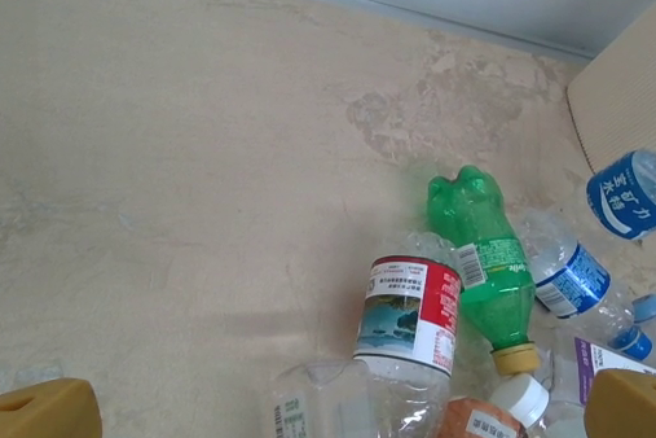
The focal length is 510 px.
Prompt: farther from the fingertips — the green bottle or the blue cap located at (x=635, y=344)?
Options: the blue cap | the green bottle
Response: the blue cap

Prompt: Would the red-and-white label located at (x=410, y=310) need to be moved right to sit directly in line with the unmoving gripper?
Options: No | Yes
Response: No

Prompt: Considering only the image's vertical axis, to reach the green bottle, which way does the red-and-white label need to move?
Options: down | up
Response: up

